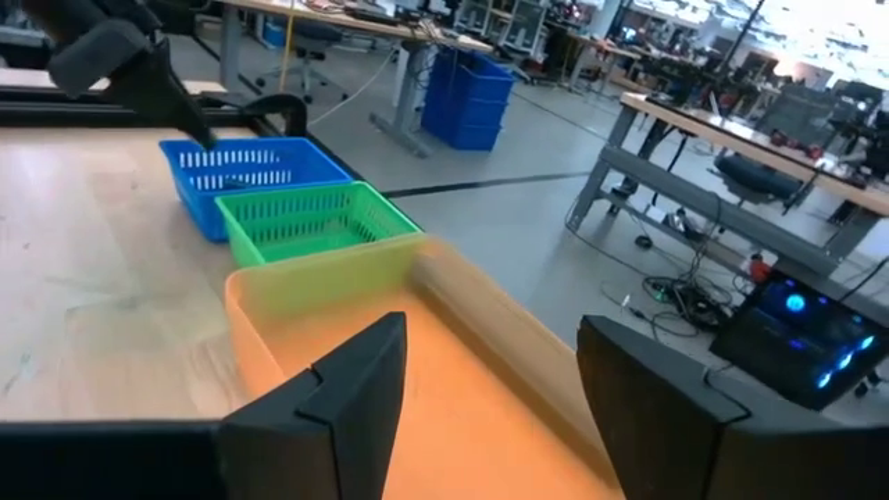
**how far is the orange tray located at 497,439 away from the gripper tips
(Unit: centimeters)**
24.1 cm, roughly.

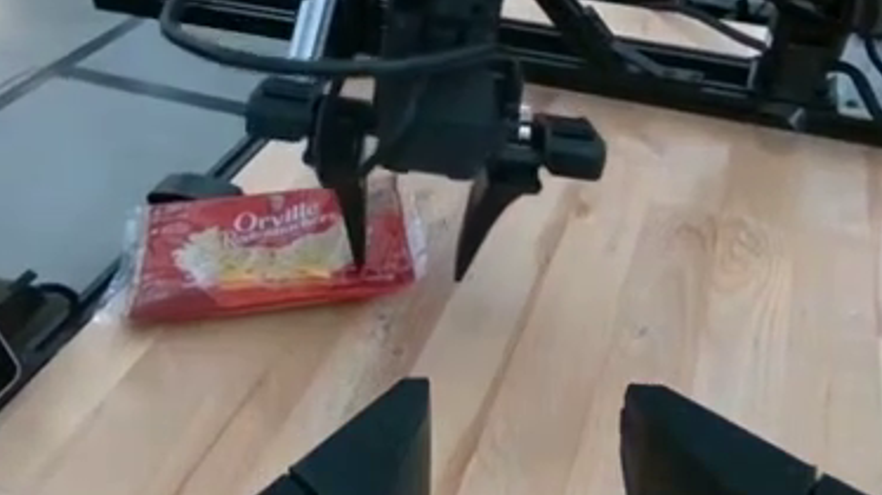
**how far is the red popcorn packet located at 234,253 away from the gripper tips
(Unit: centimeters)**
36.5 cm, roughly.

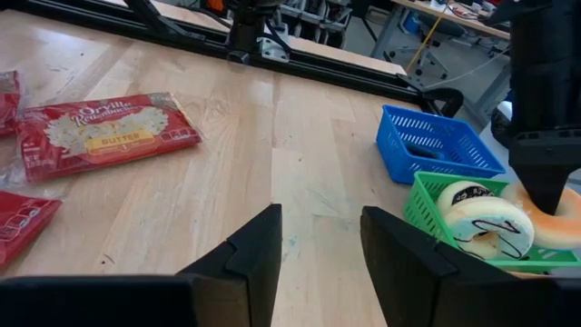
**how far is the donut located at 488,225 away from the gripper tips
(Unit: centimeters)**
23.9 cm, roughly.

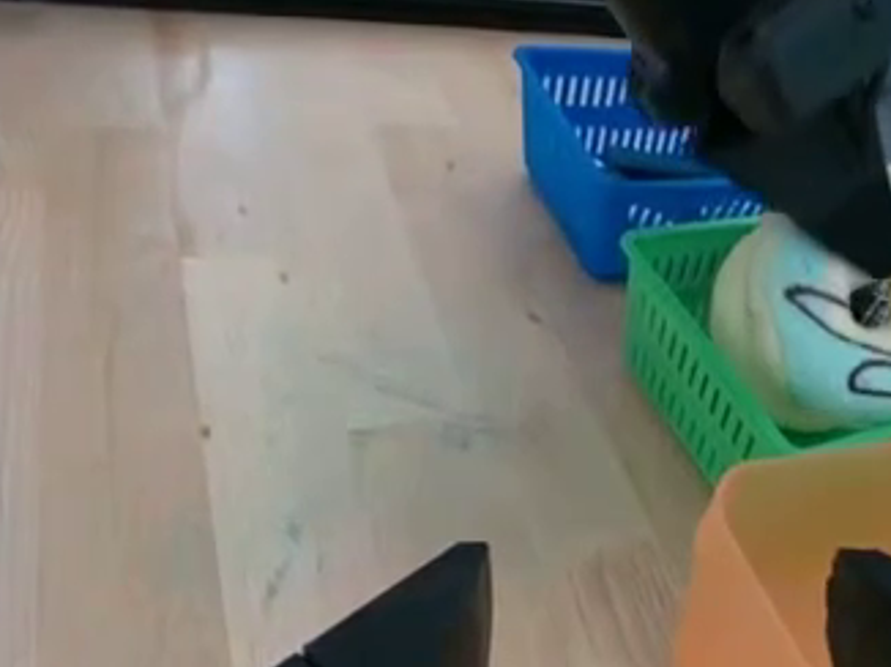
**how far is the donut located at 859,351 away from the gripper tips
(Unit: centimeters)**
19.9 cm, roughly.

